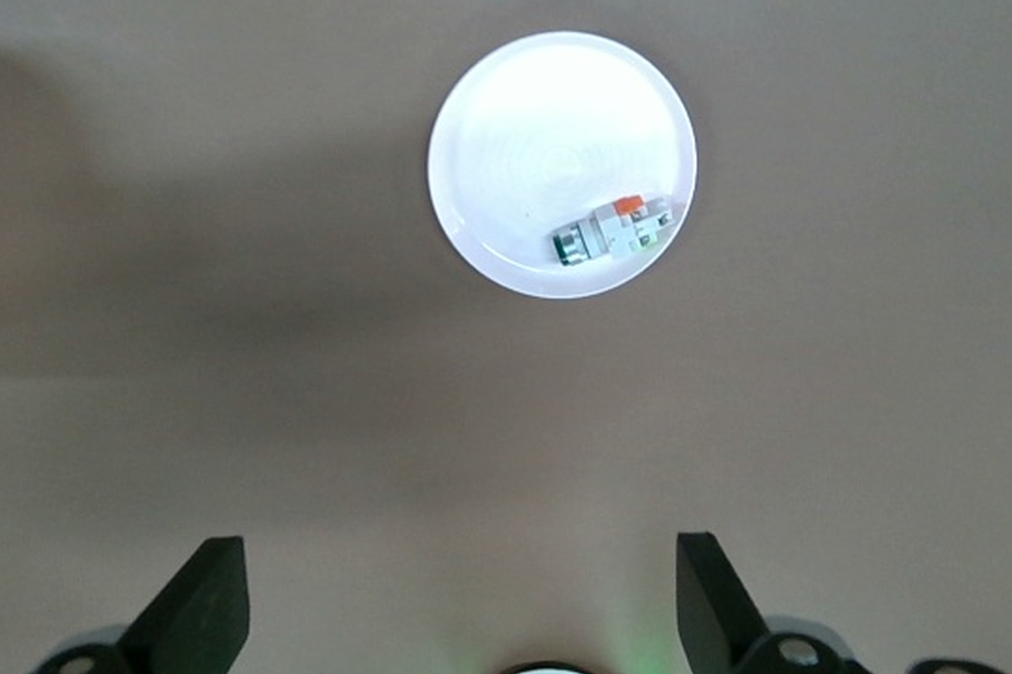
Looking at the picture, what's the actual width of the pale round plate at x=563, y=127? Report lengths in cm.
18.3
